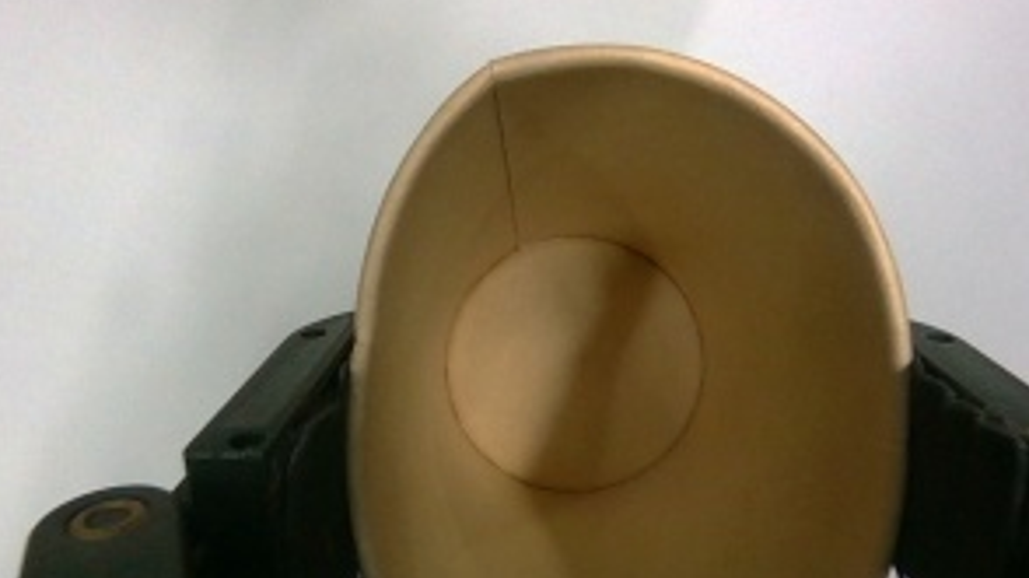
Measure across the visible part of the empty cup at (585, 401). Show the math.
True size ≈ 6.0 cm
Edge pixels: (351, 401), (904, 401)
Size in the image = 904 - 351 = 553 px
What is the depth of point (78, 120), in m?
0.240
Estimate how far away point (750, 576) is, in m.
0.096
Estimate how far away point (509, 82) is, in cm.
8.4
